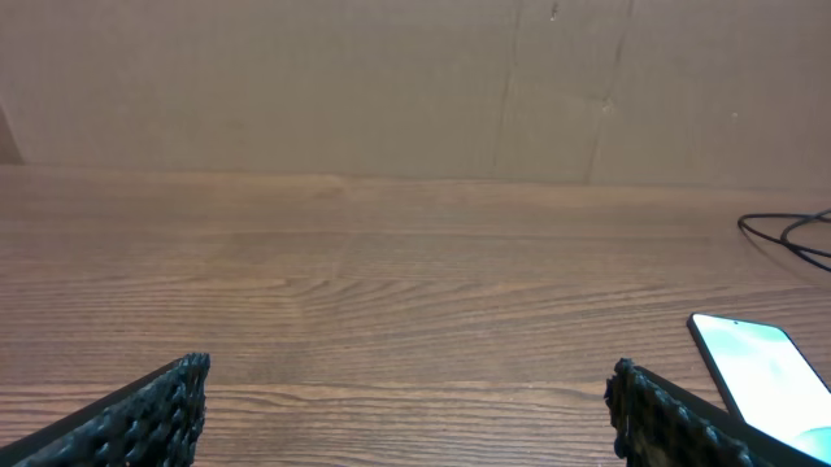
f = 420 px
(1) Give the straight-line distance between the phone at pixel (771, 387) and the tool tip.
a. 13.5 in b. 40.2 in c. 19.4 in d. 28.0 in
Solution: a
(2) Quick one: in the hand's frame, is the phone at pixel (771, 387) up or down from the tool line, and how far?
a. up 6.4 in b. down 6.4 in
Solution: b
